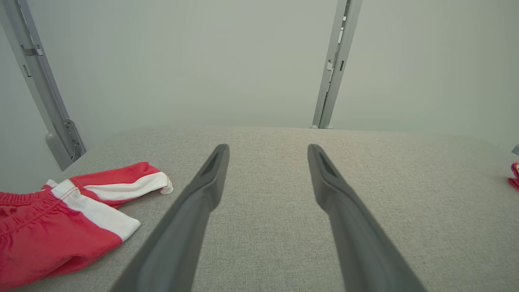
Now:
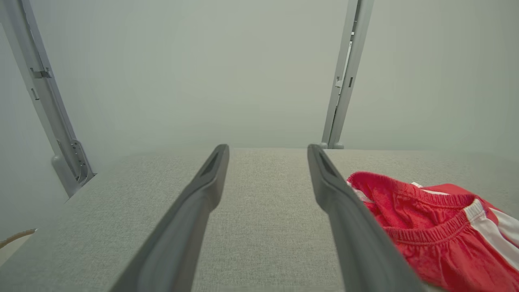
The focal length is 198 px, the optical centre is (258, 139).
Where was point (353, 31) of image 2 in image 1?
[345, 16]
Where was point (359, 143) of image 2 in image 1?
[348, 127]
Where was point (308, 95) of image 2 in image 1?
[300, 78]
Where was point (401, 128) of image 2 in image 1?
[389, 113]
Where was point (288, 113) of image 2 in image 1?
[280, 96]
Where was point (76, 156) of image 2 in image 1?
[70, 136]
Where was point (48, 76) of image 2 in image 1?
[39, 54]
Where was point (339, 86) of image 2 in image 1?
[330, 69]
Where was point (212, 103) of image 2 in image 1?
[205, 84]
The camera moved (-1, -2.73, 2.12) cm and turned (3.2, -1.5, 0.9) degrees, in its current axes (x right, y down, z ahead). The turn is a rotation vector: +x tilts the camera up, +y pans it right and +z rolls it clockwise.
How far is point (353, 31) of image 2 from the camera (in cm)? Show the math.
Match in image 1: (345, 16)
Lens distortion: small
Corrected for the turn = (345, 16) rotated by (-3.2, 1.5, -0.9) degrees = (346, 28)
Parallax in x = 346 - 353 = -7 px, too small to triangulate
Estimated depth ≈ 63.7 cm
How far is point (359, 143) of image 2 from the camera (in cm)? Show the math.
Match in image 1: (348, 127)
Lens distortion: small
Corrected for the turn = (348, 127) rotated by (-3.2, 1.5, -0.9) degrees = (354, 137)
Parallax in y = 137 - 143 = -6 px, too small to triangulate
Estimated depth ≈ 80.8 cm
